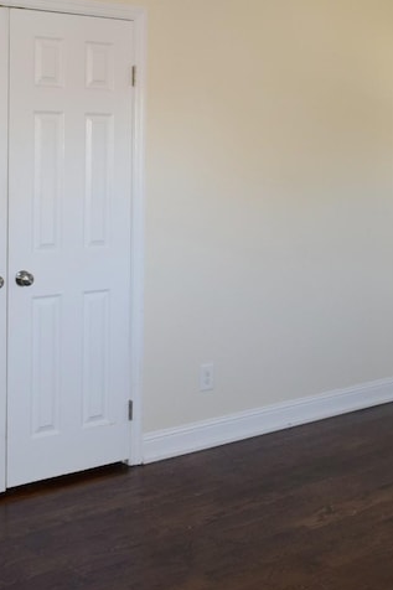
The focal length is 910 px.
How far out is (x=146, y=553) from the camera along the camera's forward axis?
3.50m

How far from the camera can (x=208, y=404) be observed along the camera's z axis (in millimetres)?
4605

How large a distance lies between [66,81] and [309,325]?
194 centimetres

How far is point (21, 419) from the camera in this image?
4009 mm

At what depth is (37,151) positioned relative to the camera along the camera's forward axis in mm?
3847

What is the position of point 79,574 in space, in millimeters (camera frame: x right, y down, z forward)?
(-400, 960, 3335)

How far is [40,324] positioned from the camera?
13.1 feet

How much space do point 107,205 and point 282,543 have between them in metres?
1.61

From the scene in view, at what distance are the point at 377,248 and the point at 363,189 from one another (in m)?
0.37

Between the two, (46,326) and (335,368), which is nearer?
(46,326)

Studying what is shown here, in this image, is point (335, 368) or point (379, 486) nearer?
point (379, 486)

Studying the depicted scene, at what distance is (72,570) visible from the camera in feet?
11.0

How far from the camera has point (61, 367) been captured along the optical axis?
4.09 metres

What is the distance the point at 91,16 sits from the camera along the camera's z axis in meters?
3.89

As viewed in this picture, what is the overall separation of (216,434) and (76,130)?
5.54 ft

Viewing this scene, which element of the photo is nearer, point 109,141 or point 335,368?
point 109,141

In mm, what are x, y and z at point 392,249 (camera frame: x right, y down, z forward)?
(1150, -264, 5302)

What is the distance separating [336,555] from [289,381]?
1537 millimetres

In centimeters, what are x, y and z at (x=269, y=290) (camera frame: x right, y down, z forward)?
(38, -3, 476)

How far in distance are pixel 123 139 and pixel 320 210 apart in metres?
1.32

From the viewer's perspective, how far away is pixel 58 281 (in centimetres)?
402
